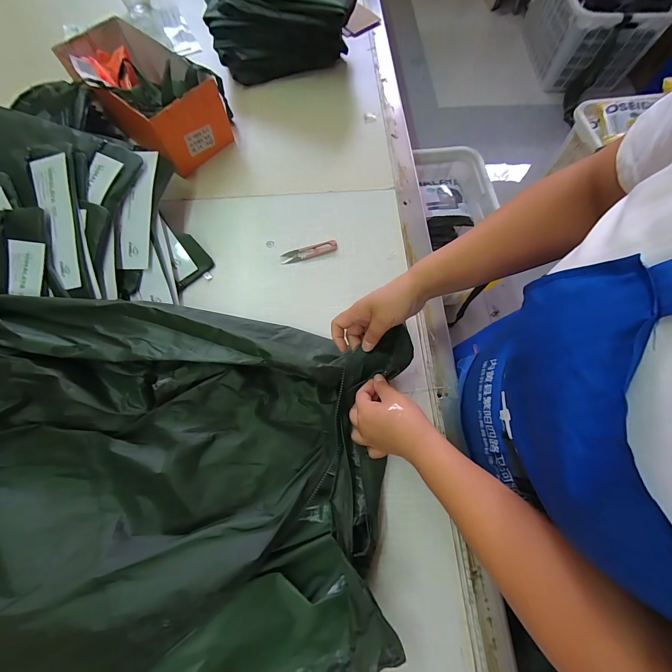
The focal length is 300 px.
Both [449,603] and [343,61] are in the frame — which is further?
[343,61]

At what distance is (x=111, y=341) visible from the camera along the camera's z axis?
417 mm

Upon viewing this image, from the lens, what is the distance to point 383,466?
1.331ft

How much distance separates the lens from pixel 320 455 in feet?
1.35

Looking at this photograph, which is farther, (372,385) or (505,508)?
(372,385)

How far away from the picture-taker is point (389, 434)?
13.19 inches

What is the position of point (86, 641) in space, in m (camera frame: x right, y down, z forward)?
(-0.265, 0.324, 0.323)

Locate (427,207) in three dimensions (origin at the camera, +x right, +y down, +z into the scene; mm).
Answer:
(387, -541, 1280)

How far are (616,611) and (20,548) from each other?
60.6cm

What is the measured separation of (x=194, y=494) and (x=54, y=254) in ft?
1.37

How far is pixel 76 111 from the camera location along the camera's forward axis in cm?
55.6

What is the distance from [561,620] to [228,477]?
0.35m

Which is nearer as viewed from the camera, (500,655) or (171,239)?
(500,655)

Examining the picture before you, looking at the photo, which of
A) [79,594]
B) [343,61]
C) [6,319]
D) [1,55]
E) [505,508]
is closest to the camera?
[505,508]

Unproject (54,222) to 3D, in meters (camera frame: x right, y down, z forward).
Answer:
(-0.434, -0.174, 0.468)

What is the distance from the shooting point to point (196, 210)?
22.67 inches

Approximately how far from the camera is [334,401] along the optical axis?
16.84 inches

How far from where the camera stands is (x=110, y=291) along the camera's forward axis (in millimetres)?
480

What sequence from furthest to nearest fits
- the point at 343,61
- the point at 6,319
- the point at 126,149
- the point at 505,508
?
the point at 343,61 > the point at 126,149 > the point at 6,319 > the point at 505,508

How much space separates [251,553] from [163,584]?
0.10m

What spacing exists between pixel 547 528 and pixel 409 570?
221mm

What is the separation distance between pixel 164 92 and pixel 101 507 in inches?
27.35

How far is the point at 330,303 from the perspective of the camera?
517 millimetres
